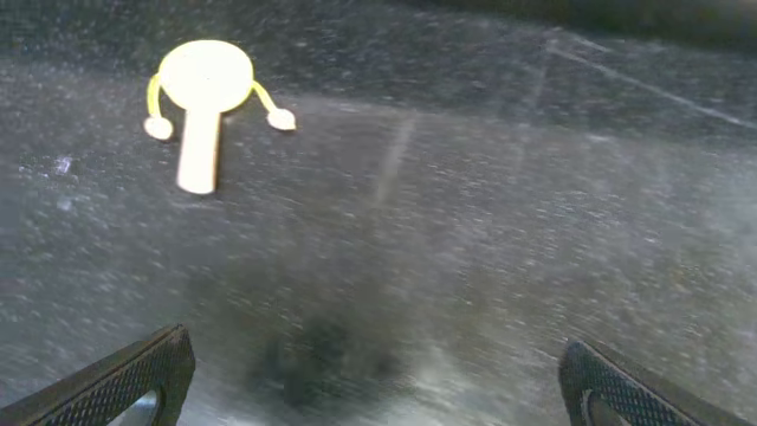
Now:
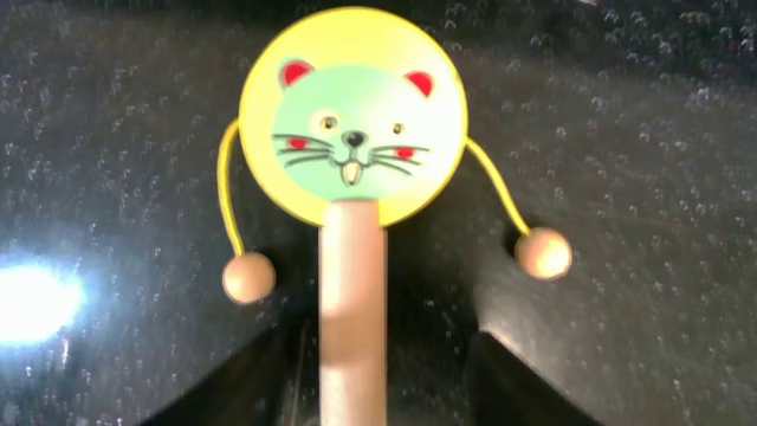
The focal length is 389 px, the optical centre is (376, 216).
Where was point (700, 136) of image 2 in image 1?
[346, 92]
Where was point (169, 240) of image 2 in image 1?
[122, 127]
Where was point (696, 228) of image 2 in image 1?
[348, 123]
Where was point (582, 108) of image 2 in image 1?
[299, 83]
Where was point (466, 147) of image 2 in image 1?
[252, 95]
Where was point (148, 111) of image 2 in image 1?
[121, 82]
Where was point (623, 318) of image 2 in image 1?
[321, 156]
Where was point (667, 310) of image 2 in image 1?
[339, 153]
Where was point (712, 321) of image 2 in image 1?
[359, 157]
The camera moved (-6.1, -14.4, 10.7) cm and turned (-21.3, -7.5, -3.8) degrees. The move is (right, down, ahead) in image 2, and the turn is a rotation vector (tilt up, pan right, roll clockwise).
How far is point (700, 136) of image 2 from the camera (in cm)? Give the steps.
Match in image 1: (346, 92)
Lens distortion: small
Corrected for the turn = (346, 92) rotated by (21.3, 7.5, 3.8) degrees = (412, -99)
Parallax in x = 412 - 700 = -288 px
Pixels from centre = 412 - 376 = 36 px
Depth = (focal length · move right - pixels from centre · move ahead) / parallax = (389 · (-6.1) - 36 · 10.7) / (-288) = (-2372.9 - 385.2) / (-288) = -2758.1 / (-288) = 9.6 cm
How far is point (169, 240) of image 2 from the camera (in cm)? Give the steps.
Match in image 1: (122, 127)
Lens distortion: small
Corrected for the turn = (122, 127) rotated by (21.3, 7.5, 3.8) degrees = (165, -51)
Parallax in y = -51 - 240 = -291 px
Pixels from centre = -51 - 216 = -267 px
Depth = (focal length · move down - pixels from centre · move ahead) / parallax = (389 · (-14.4) - (-267) · 10.7) / (-291) = (-5601.6 - (-2856.9)) / (-291) = -2744.7 / (-291) = 9.4 cm
